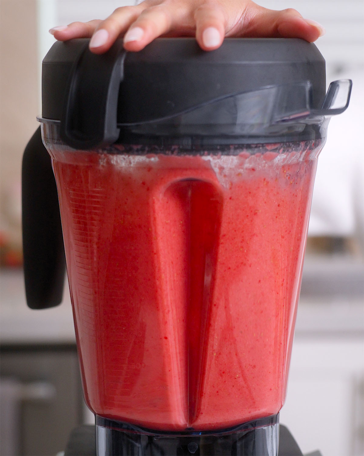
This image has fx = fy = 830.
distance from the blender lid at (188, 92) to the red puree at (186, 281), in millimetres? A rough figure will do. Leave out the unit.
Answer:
121
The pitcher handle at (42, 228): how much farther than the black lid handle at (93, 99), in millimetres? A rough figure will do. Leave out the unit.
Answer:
115
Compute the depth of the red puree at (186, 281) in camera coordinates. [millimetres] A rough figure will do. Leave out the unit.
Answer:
519
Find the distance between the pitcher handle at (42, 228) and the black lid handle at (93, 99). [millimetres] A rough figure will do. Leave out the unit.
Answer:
145
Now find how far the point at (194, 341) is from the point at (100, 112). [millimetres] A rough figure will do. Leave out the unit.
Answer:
159
